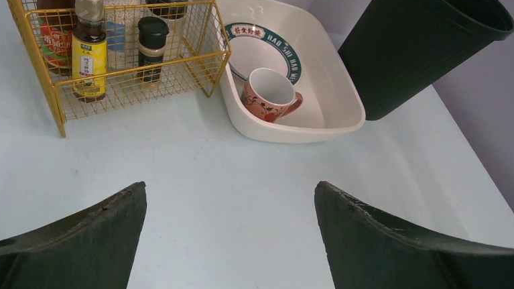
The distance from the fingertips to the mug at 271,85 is 14.6 in.
